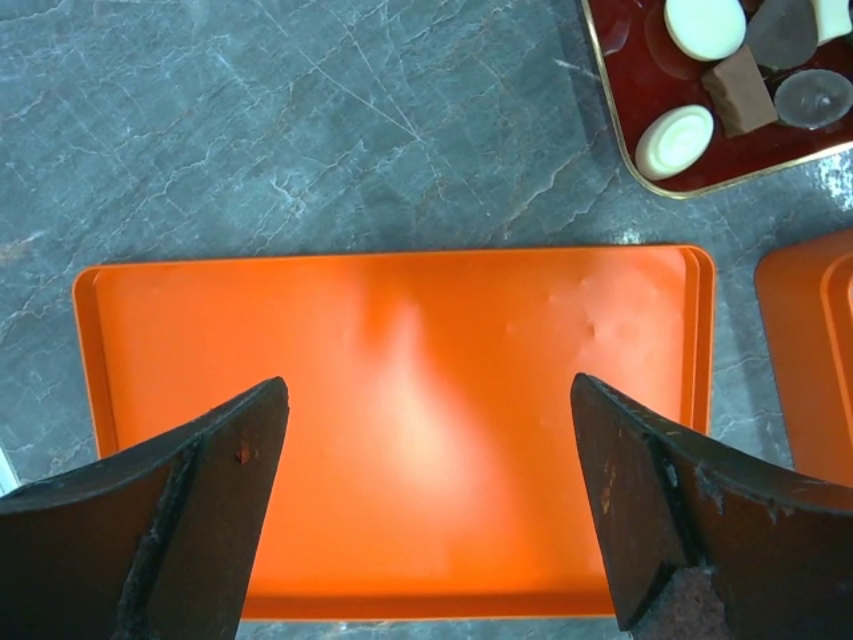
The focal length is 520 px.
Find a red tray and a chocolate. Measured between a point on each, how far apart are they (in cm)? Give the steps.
Red tray: pixel (649, 79), depth ≈ 24.8 cm
Chocolate: pixel (744, 107), depth ≈ 23.3 cm
Difference in the image plane ≈ 4.1 cm
Depth difference = 24.8 - 23.3 = 1.5 cm
Straight-line distance = sqrt(difference in the image plane^2 + depth difference^2) = sqrt(4.1^2 + 1.5^2) = 4.4 cm
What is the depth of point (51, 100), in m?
0.261
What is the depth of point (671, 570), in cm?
8.7
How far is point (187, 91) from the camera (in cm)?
25.9
